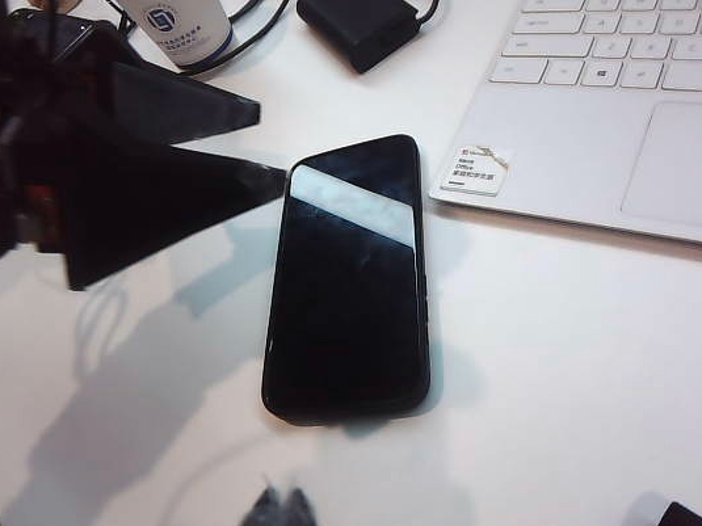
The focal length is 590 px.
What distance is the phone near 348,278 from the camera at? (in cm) 30.1 cm.
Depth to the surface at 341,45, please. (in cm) 39.8 cm.
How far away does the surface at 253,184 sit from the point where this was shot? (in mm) 219 mm.
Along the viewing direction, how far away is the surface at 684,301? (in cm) 24.6 cm.
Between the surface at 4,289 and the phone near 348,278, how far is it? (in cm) 26.7 cm.
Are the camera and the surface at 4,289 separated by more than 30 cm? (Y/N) Y.
